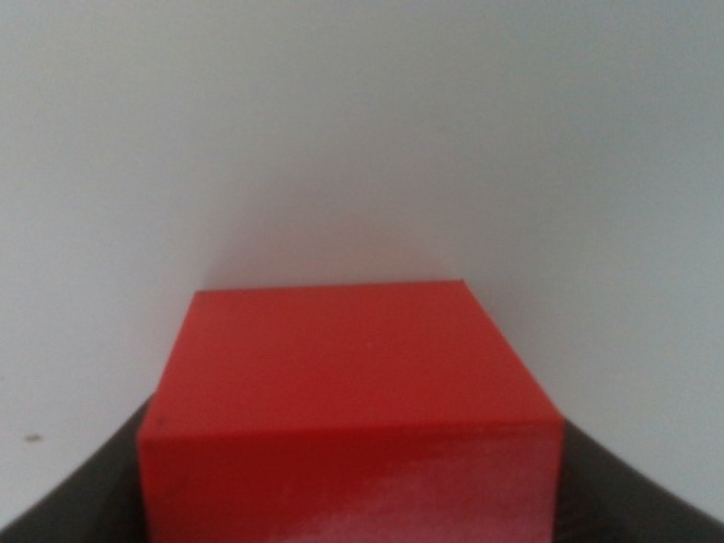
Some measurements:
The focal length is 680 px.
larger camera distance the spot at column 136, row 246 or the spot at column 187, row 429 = the spot at column 136, row 246
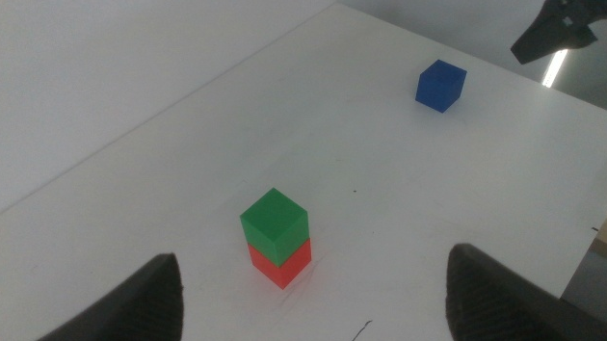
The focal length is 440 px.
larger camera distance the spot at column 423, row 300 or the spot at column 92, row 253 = the spot at column 92, row 253
